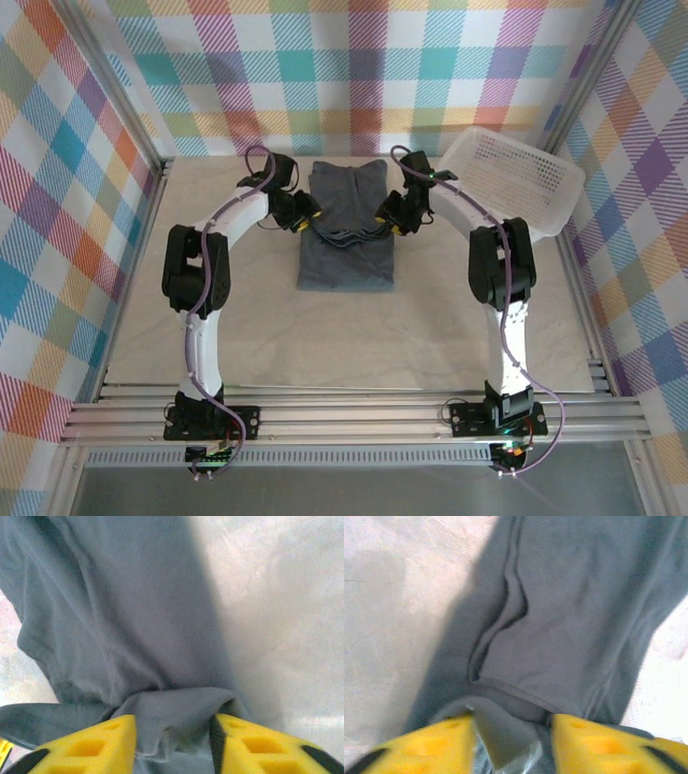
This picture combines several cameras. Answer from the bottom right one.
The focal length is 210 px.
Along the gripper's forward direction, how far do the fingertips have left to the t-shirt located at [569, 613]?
approximately 11.1 centimetres
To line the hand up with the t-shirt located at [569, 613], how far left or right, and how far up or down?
right 5.0 centimetres / up 1.7 centimetres
